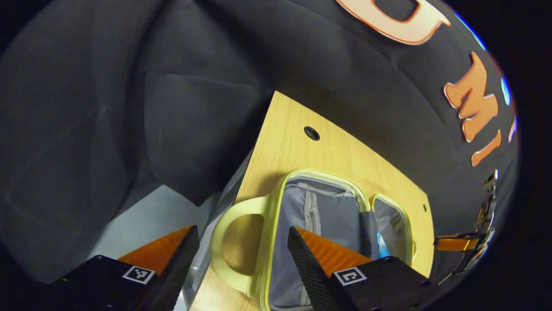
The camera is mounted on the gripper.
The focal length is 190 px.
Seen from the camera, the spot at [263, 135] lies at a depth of 408 millimeters.
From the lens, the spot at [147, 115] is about 456 millimeters away.
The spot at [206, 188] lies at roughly 791 millimeters from the camera.
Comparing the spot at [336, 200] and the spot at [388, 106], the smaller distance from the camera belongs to the spot at [336, 200].
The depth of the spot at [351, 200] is 346 millimeters.
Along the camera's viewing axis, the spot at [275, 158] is 376 millimeters out.
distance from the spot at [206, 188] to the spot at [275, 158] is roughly 549 millimeters
